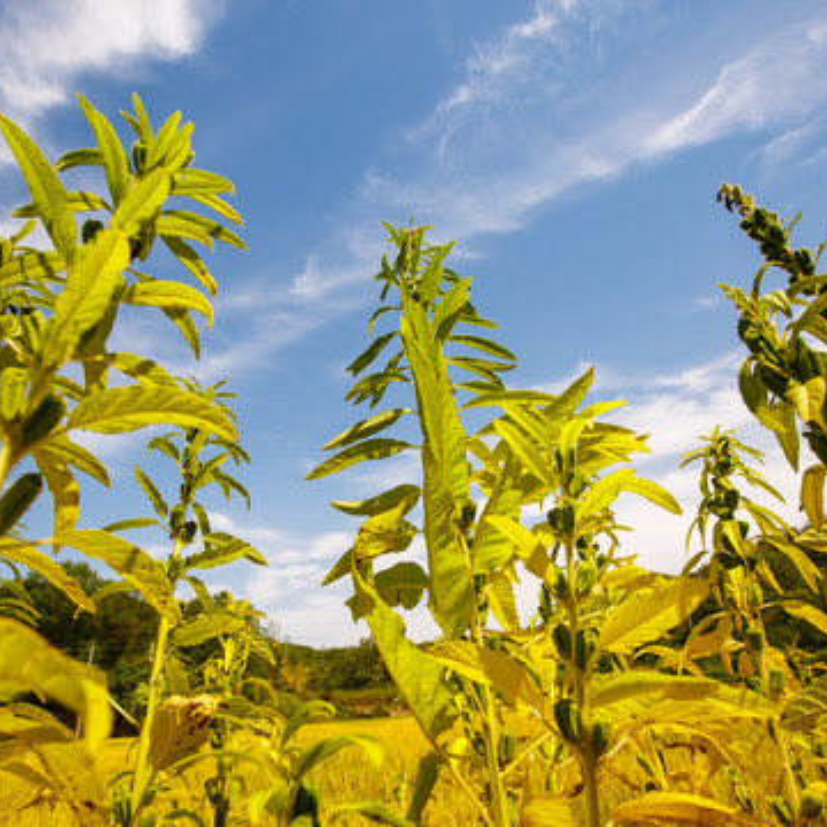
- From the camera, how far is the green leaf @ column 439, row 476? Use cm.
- approx. 23.4 cm
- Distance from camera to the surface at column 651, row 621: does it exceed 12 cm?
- yes
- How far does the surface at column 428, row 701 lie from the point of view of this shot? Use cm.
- approx. 22.3 cm
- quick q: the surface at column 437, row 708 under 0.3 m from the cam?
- yes
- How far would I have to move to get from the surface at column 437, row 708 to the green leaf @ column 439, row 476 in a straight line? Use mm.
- approx. 80 mm
